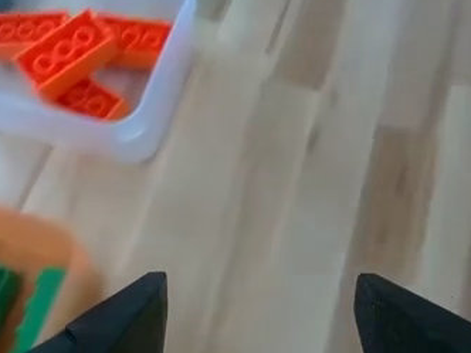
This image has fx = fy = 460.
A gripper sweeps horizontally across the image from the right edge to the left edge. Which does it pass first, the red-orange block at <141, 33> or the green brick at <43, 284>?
The red-orange block.

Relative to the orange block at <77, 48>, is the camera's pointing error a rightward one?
Yes.

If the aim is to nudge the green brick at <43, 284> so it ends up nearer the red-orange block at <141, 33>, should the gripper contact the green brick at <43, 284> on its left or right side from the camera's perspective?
Left.

